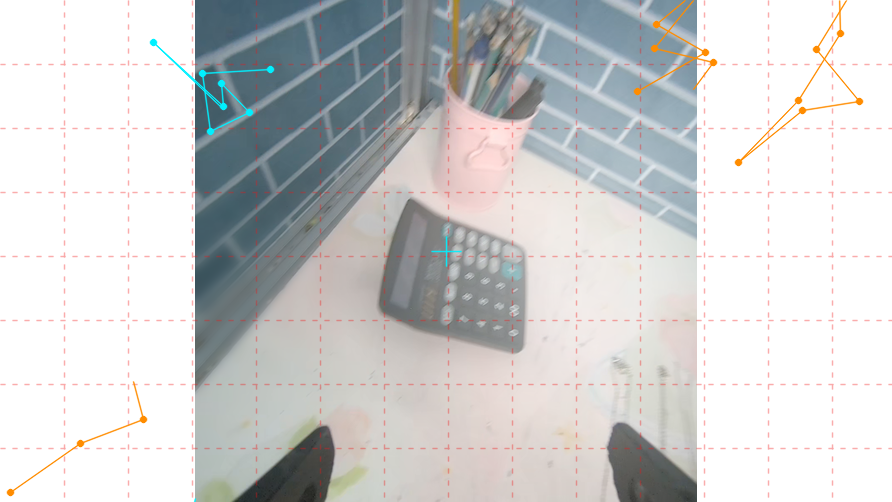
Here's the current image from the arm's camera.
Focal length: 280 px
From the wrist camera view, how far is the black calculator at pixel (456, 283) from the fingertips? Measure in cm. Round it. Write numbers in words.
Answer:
eighteen centimetres
